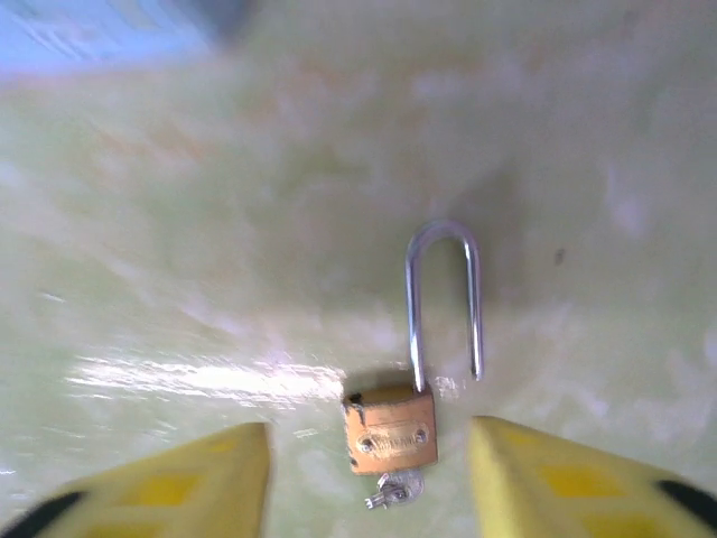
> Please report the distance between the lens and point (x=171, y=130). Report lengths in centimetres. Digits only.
13
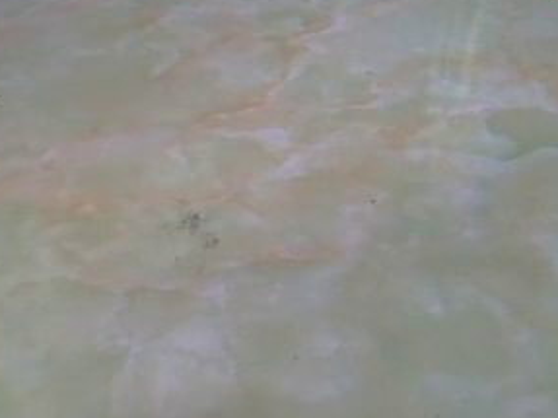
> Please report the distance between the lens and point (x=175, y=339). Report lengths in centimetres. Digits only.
21
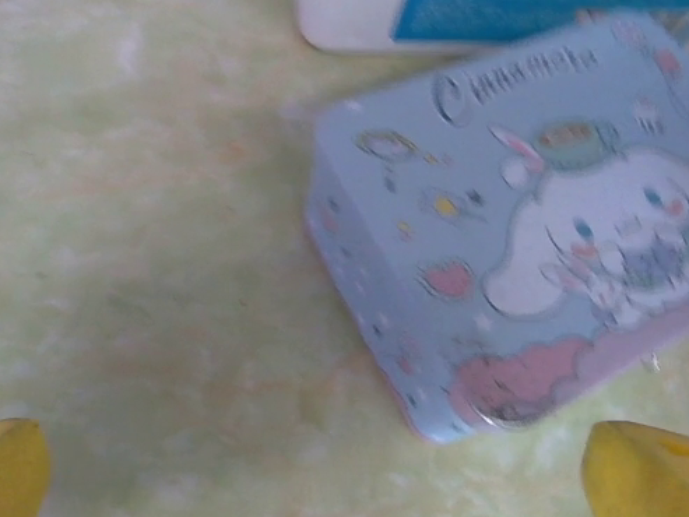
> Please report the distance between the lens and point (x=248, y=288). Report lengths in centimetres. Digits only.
25
